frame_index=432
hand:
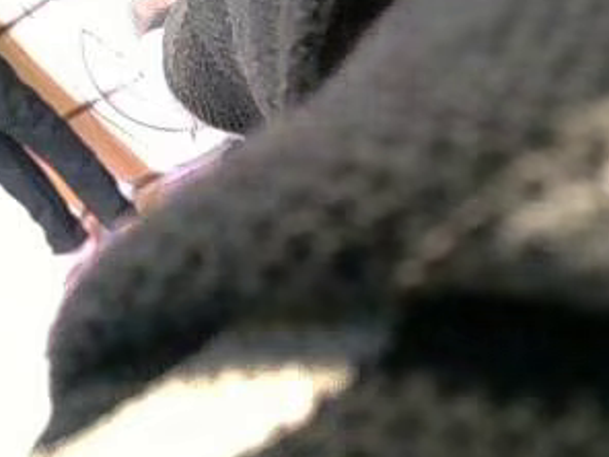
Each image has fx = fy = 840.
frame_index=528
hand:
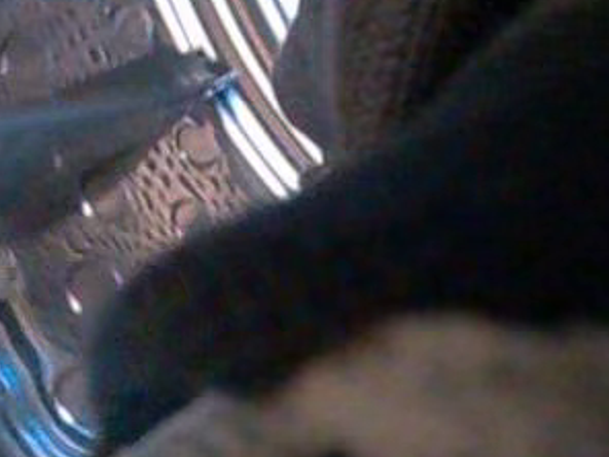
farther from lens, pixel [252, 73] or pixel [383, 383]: Pixel [252, 73].
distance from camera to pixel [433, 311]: 68 millimeters.
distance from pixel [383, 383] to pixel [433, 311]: 7 millimeters.
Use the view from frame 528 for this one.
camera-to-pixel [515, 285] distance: 67 millimeters.
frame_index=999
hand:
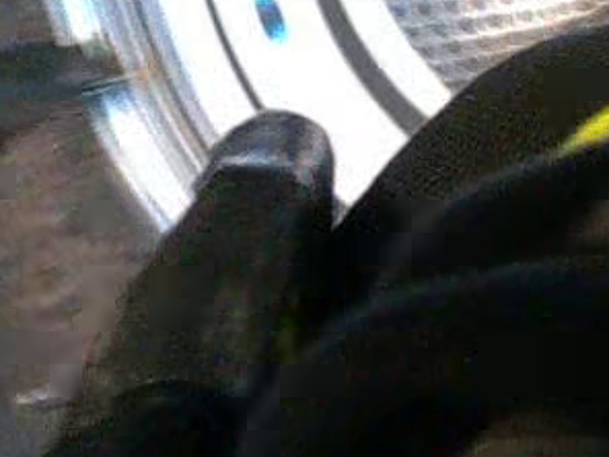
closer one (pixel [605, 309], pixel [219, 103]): Pixel [605, 309].
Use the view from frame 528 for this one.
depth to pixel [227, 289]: 75 millimeters.
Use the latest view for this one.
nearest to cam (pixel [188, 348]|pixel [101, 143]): Pixel [188, 348].
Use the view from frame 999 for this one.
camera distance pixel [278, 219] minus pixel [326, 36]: -368 millimeters.
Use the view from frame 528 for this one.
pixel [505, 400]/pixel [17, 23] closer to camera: Pixel [505, 400].
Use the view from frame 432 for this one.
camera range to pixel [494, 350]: 64 millimeters.
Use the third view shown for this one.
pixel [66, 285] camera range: 391 millimeters.
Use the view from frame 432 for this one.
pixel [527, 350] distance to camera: 63 millimeters.
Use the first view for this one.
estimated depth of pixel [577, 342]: 61 millimeters.
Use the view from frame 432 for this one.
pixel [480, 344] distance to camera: 65 millimeters.
